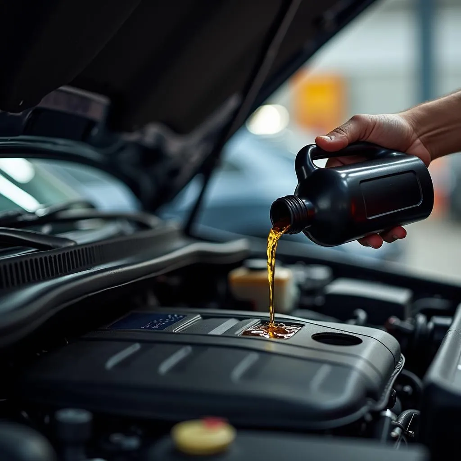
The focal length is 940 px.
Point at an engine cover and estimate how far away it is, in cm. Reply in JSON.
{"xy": [219, 369], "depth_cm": 122.0}
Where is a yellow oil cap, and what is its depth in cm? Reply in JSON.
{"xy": [203, 436], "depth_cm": 106.3}
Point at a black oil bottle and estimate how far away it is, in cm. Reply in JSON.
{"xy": [354, 195], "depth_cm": 138.0}
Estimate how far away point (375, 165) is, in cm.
144.4
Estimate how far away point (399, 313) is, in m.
1.772
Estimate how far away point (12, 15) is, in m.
1.356
